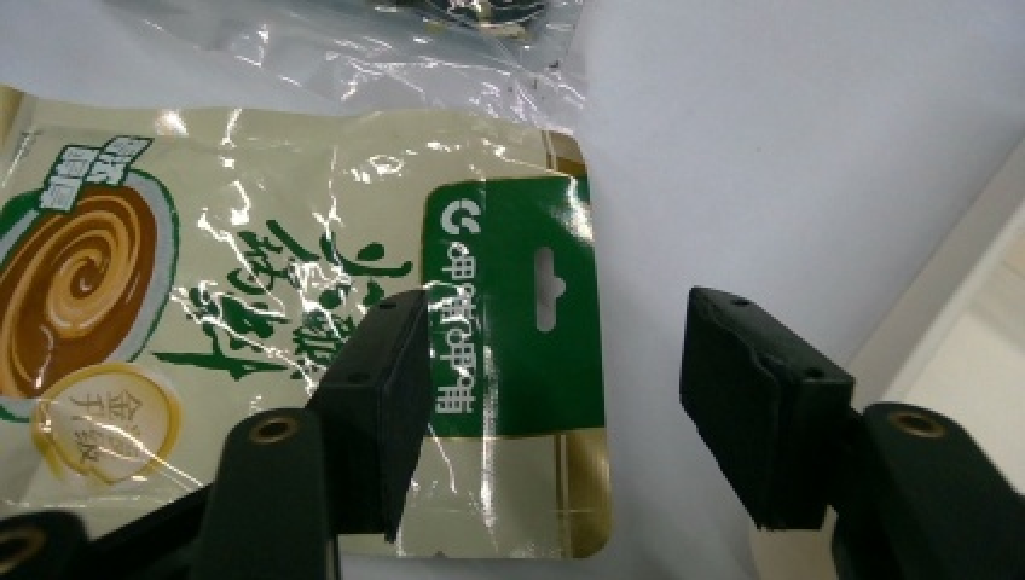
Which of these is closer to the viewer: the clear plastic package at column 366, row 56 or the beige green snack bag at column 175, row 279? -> the beige green snack bag
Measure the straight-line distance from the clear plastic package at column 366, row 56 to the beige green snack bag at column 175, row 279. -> roughly 4 inches
